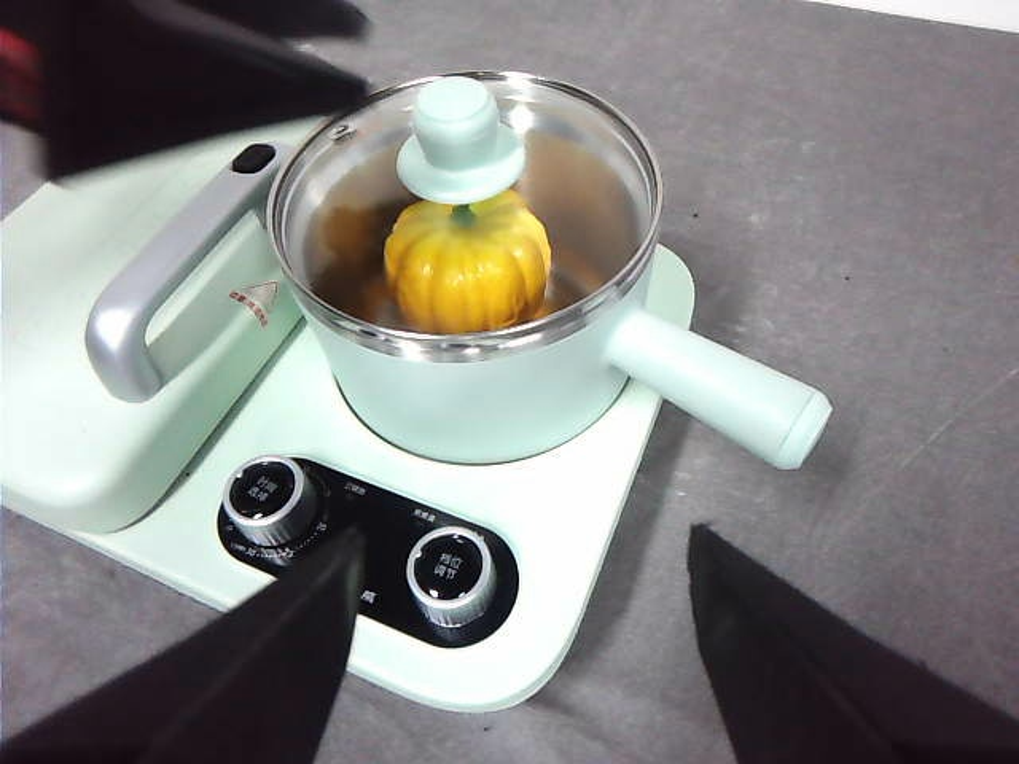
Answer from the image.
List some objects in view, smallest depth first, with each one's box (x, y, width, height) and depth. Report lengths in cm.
1. yellow pumpkin: [384, 189, 167, 144], 32.5 cm
2. glass pot lid: [267, 72, 394, 288], 32.5 cm

